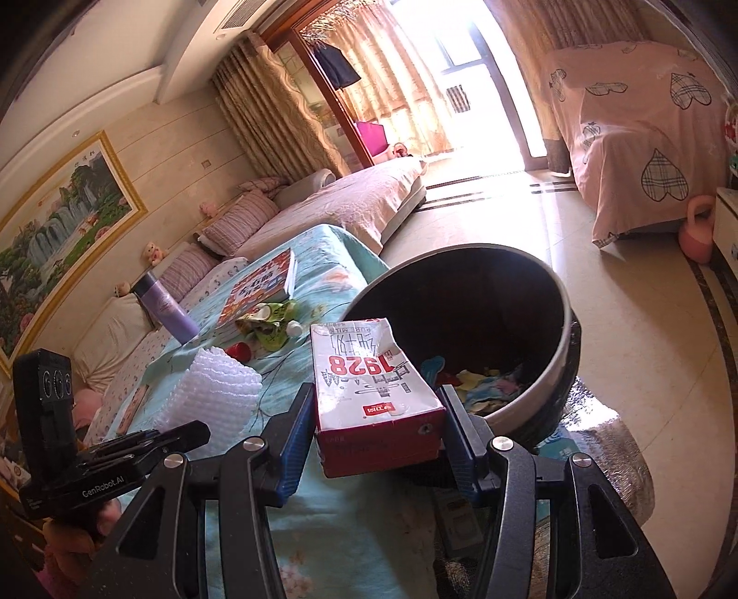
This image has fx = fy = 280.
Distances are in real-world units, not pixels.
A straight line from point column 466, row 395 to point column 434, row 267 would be 0.4 feet long.
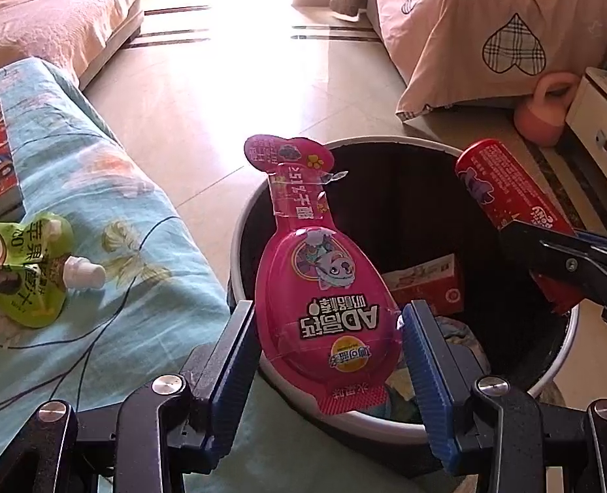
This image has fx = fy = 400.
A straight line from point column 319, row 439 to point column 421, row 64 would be 3.4 feet long.
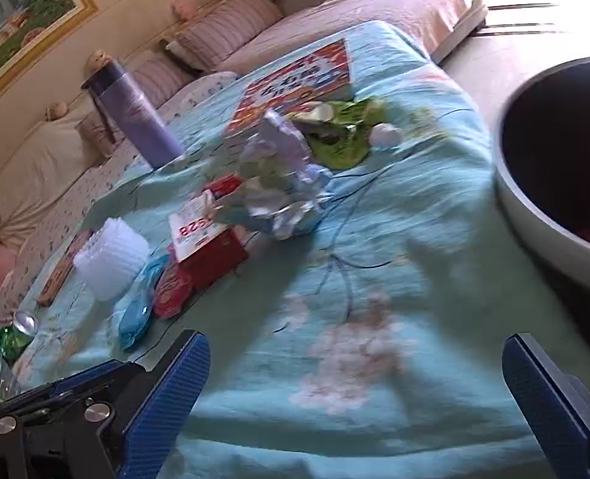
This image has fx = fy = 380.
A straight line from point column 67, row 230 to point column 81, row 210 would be 0.4 feet long.
